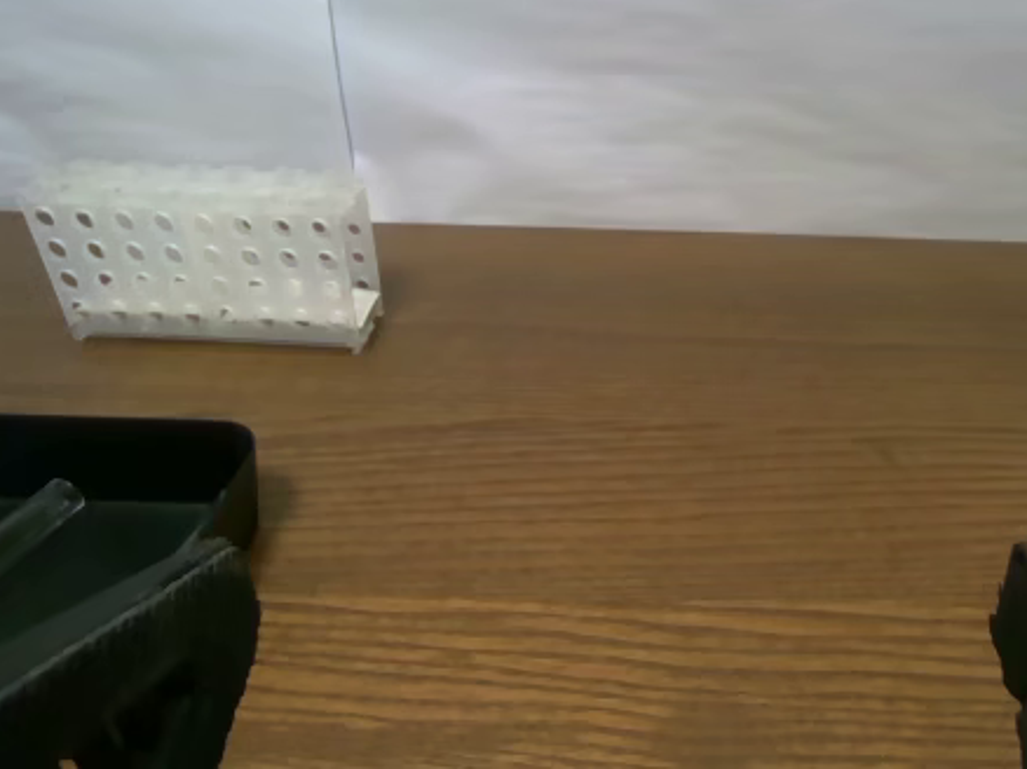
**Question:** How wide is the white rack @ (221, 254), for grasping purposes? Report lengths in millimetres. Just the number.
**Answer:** 102

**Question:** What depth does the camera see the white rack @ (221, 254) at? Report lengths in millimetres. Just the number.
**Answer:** 433

